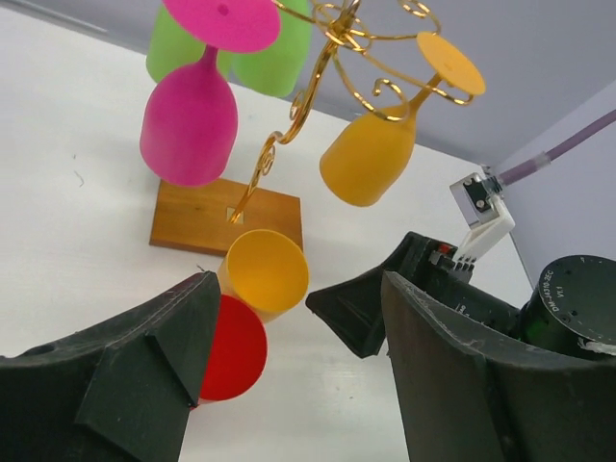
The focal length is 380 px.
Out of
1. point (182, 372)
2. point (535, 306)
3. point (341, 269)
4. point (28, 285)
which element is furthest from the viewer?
point (341, 269)

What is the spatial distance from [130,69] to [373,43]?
1.405 feet

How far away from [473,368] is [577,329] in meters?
0.161

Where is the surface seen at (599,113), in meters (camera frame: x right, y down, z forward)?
(0.655, -0.278, 0.850)

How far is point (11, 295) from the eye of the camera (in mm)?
388

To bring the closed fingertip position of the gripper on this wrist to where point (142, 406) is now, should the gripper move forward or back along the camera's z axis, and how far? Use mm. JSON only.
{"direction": "back", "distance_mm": 66}

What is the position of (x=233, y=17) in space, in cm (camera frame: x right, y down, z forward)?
(-4.9, -13.6, 23.4)

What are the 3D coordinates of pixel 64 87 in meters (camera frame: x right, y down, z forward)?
(-0.355, -0.211, 0.533)

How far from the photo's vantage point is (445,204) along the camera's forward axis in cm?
84.5

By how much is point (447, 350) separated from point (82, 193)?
51.5 centimetres

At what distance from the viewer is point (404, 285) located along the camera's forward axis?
0.122m

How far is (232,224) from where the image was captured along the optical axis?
53.3 centimetres

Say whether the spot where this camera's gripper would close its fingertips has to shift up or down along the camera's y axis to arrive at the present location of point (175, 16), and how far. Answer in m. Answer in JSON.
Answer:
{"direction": "up", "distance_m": 0.138}

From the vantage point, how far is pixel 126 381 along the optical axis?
0.248ft

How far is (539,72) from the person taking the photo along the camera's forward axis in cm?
79.0

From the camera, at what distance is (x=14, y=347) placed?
0.370 meters

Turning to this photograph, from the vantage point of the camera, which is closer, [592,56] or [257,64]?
[257,64]

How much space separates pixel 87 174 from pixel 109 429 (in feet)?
1.650

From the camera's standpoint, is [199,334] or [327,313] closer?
[199,334]

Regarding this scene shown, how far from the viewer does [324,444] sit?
1.529 ft

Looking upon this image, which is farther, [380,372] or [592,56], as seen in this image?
[592,56]

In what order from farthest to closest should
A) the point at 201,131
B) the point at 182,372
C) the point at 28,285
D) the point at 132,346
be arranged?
the point at 28,285 > the point at 201,131 > the point at 182,372 > the point at 132,346

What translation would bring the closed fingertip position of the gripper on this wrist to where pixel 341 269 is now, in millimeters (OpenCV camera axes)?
(51, 39, 462)

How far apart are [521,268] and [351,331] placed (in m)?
0.733

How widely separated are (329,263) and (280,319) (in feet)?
0.436

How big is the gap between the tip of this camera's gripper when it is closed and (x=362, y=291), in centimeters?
15.8

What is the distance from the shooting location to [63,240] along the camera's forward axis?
437mm
